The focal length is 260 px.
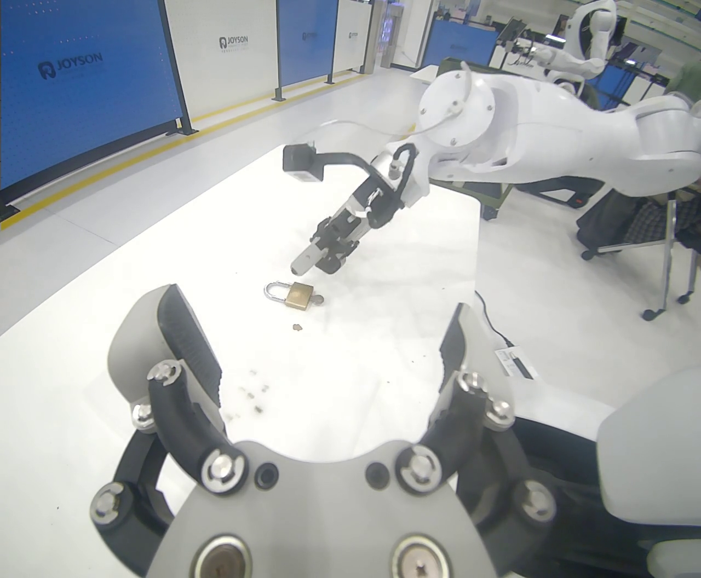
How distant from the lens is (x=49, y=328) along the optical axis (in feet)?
1.072

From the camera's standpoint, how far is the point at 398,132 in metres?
2.848

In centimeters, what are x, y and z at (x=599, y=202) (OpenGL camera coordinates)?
(175.4, 58.3, -158.6)

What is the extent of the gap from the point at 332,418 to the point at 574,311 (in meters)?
1.642

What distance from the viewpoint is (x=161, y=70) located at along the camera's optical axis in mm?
1764

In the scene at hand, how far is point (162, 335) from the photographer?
0.255 feet

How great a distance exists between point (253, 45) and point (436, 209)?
2992 mm

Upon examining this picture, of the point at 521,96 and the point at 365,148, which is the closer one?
the point at 521,96

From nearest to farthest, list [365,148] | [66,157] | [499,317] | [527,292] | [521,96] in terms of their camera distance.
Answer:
[521,96]
[499,317]
[527,292]
[66,157]
[365,148]

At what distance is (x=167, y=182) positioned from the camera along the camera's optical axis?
1.697m

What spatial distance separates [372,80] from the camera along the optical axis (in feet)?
14.081

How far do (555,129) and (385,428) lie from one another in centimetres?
36.1

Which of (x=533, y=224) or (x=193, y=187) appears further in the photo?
(x=533, y=224)

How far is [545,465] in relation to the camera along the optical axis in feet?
1.941

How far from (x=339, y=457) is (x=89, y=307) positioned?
394mm

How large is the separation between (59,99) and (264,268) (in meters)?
2.002

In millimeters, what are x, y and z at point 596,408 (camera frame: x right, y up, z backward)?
(652, -287, -595)

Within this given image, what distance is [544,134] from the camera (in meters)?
0.245

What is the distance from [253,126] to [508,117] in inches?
109.93

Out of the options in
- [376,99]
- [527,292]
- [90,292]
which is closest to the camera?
[90,292]

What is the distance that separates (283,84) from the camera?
9.948ft

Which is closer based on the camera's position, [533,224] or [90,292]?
[90,292]

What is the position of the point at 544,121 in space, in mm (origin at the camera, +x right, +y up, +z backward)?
(211, 168, -242)
